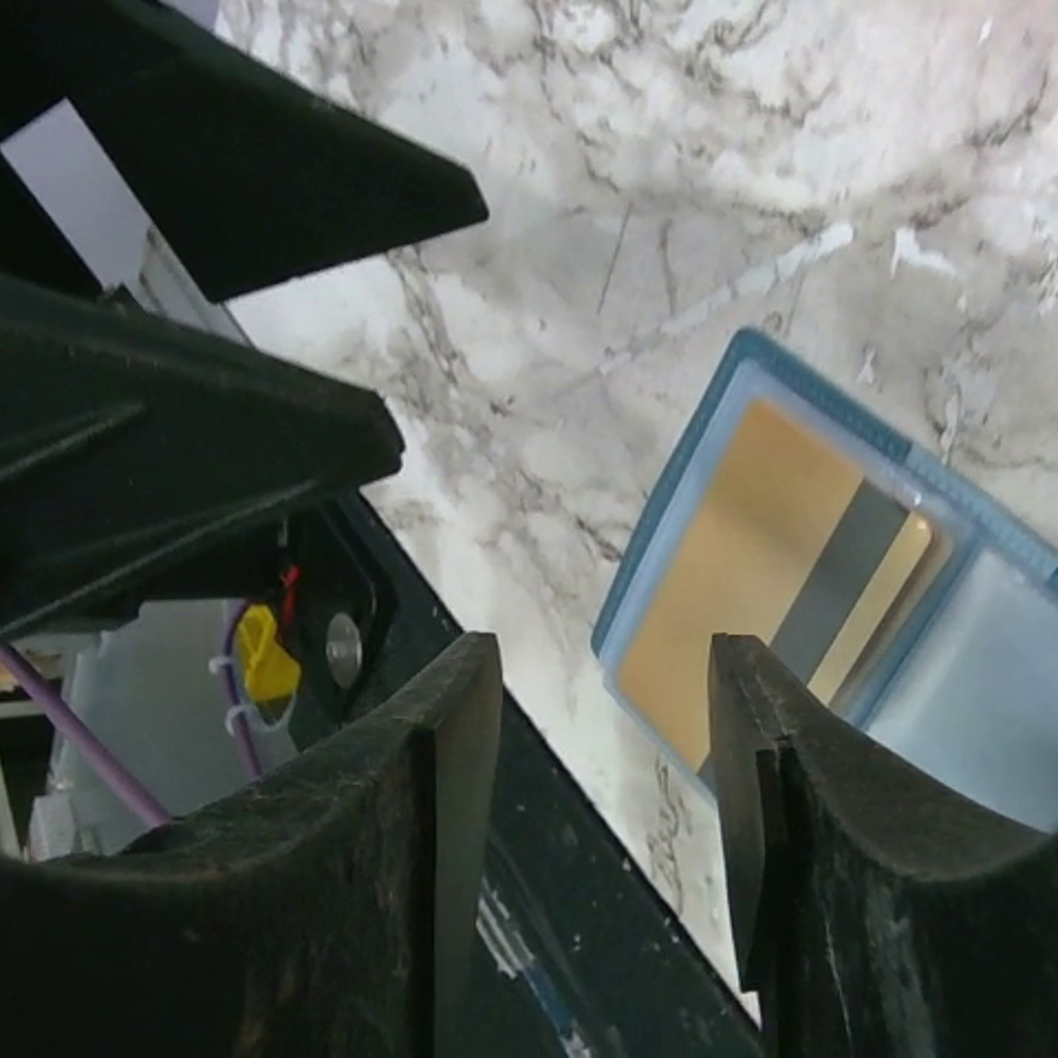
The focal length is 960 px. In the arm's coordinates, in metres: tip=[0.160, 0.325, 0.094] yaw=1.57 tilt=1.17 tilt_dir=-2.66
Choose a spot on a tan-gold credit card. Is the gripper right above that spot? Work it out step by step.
Tan-gold credit card: pixel (803, 560)
Where the gripper would land: (870, 640)
Offset right in the image ≈ -0.015 m
Offset up in the image ≈ 0.017 m
Image right, in the arm's axes = (cos(yaw), sin(yaw)) = (cos(1.57), sin(1.57)) = (0.001, 1.000)
Image up, in the arm's axes = (-sin(yaw), cos(yaw)) = (-1.000, 0.001)
Move = offset right · image right + offset up · image up = -0.015 · (0.001, 1.000) + 0.017 · (-1.000, 0.001) = (-0.017, -0.015) m
Goal = tip + move = (0.160, 0.325) + (-0.017, -0.015) = (0.143, 0.310) m
Distance to move = √((-0.017)² + (-0.015)²) = 0.023 m
Lined up (within 0.02 m)? 0.023 ≥ 0.02, so no
